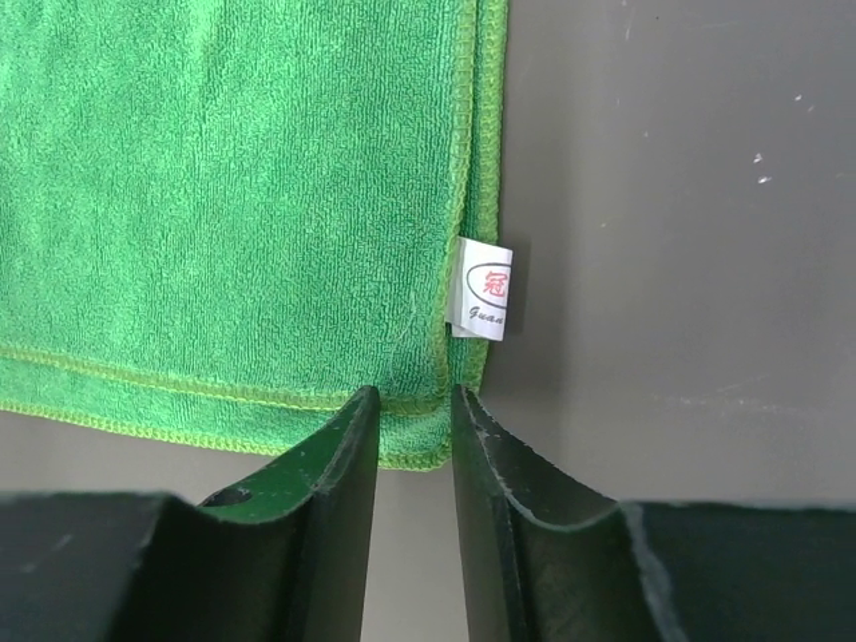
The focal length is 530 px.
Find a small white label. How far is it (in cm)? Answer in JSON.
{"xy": [479, 284], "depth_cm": 14.3}
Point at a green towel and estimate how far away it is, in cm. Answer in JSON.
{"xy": [242, 183], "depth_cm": 16.5}
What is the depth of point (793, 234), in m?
0.123
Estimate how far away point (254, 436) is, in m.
0.176
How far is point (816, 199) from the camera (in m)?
0.121
